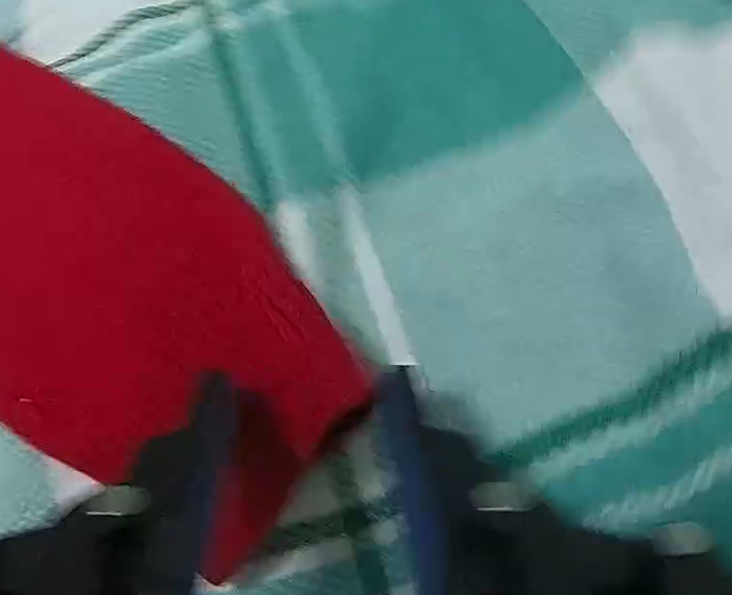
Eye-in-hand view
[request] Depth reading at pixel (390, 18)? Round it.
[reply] Around 0.16 m
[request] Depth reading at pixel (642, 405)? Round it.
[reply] Around 0.11 m
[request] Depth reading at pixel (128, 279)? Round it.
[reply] Around 0.14 m
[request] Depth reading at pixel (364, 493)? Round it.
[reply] Around 0.12 m
